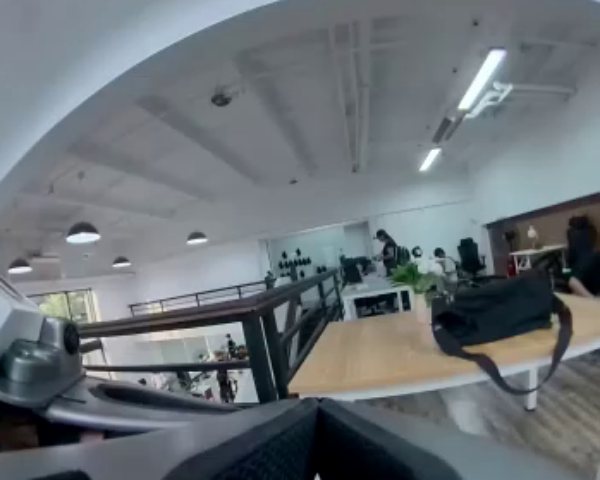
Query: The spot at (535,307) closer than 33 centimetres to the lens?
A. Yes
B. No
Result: B.
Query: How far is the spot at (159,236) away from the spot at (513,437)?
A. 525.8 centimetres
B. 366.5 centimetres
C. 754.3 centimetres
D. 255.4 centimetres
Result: C.
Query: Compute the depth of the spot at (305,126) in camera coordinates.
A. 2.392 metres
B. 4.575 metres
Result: B.
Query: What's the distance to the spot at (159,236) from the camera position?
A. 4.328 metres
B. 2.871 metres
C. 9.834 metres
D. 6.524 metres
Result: D.
